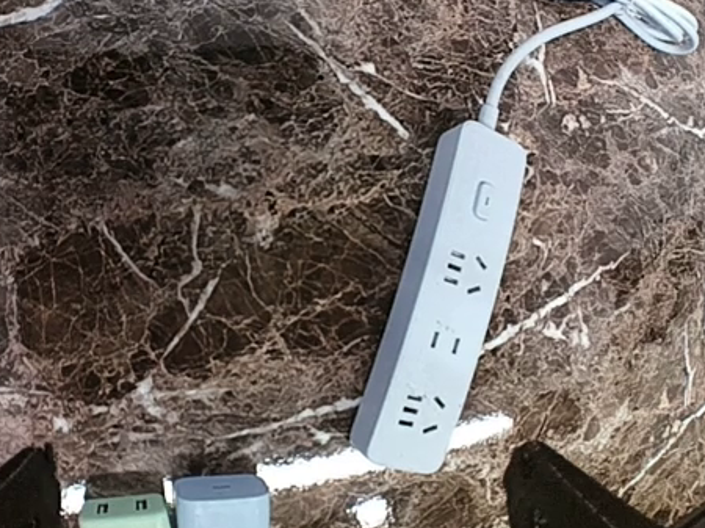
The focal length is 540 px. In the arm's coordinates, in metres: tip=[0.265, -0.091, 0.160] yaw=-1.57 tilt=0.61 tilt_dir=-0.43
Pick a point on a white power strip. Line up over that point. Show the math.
White power strip: at (444, 300)
Spot straight below the gripper: (194, 359)
Offset right in the image ≈ 0.112 m
Offset up in the image ≈ 0.024 m
Image right, in the arm's axes = (cos(yaw), sin(yaw)) = (cos(-1.57), sin(-1.57)) = (0.001, -1.000)
Image up, in the arm's axes = (-sin(yaw), cos(yaw)) = (1.000, 0.001)
Move = offset right · image right + offset up · image up = 0.112 · (0.001, -1.000) + 0.024 · (1.000, 0.001) = (0.024, -0.112) m
Goal = tip + move = (0.265, -0.091) + (0.024, -0.112) = (0.289, -0.203) m
Distance to move = √(0.024² + (-0.112)²) = 0.115 m
Lined up before the move (within 0.02 m)? 0.115 ≥ 0.02, so no
